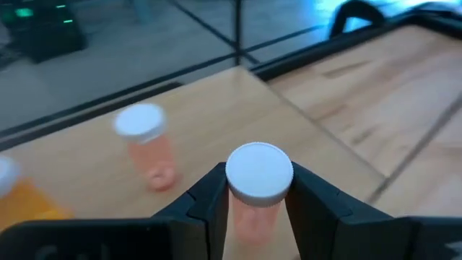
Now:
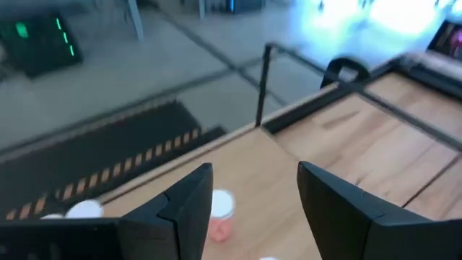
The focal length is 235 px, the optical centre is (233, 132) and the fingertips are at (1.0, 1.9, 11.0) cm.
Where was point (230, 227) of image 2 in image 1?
[176, 169]
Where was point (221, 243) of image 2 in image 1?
[162, 190]
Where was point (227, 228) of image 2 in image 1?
[172, 171]
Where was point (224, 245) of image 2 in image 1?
[166, 193]
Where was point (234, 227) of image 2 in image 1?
[184, 169]
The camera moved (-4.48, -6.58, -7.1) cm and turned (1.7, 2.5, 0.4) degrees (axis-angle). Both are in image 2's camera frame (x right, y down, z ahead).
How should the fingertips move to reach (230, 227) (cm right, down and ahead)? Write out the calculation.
Match in image 1: (176, 169)
Lens distortion: small
Corrected for the turn = (176, 169) rotated by (-1.7, -2.5, -0.4) degrees = (165, 177)
Disparity in x = 165 − 230 = -65 px
Pixels from centre = 165 − 233 = -68 px
Depth = (focal length × move right − pixels from centre × move ahead) ÷ disparity = (235 × (-4.48) − (-68) × (-7.1)) ÷ (-65) = (-1052.8 − 482.8) ÷ (-65) = -1535.6 ÷ (-65) = 23.6 cm
Right of the camera = (x − centre x) × depth ÷ focal length = (230 − 233) × 23.6 ÷ 235 = -0.3 cm
Down from the camera = (y − centre y) × depth ÷ focal length = (227 − 132) × 23.6 ÷ 235 = 9.5 cm
From the fingertips = (right, down, depth) − fingertips = (-0.3, 9.5, 23.6) − (1.0, 1.9, 11.0) = (-1.3, 7.6, 12.6) cm
Between the fingers? no
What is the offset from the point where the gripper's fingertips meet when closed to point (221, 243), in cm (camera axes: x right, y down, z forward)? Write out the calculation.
Match in image 1: (162, 190)
Lens distortion: small
Corrected for the turn = (162, 190) rotated by (-1.7, -2.5, -0.4) degrees = (150, 199)
Disparity in x = 150 − 221 = -71 px
Pixels from centre = 150 − 233 = -83 px
Depth = (focal length × move right − pixels from centre × move ahead) ÷ disparity = (235 × (-4.48) − (-83) × (-7.1)) ÷ (-71) = (-1052.8 − 589.3) ÷ (-71) = -1642.1 ÷ (-71) = 23.1 cm
Right of the camera = (x − centre x) × depth ÷ focal length = (221 − 233) × 23.1 ÷ 235 = -1.2 cm
Down from the camera = (y − centre y) × depth ÷ focal length = (243 − 132) × 23.1 ÷ 235 = 10.9 cm
From the fingertips = (right, down, depth) − fingertips = (-1.2, 10.9, 23.1) − (1.0, 1.9, 11.0) = (-2.2, 9.0, 12.1) cm
Between the fingers? no
